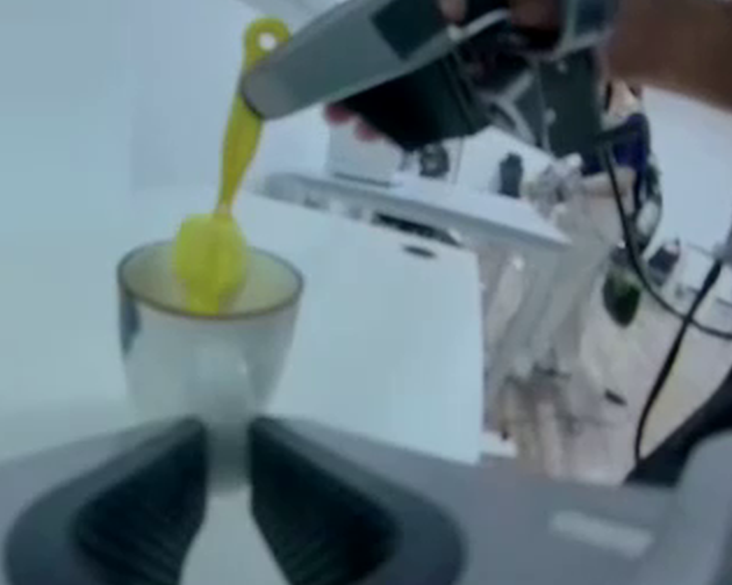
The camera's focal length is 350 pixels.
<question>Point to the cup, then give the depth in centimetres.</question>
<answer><205, 328>, 10 centimetres</answer>
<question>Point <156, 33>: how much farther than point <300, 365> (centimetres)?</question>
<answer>That's about 33 centimetres.</answer>
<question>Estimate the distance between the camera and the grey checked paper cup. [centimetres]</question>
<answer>I don't see a grey checked paper cup.</answer>
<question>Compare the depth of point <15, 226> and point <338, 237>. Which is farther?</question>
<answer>Point <338, 237> lies farther out.</answer>
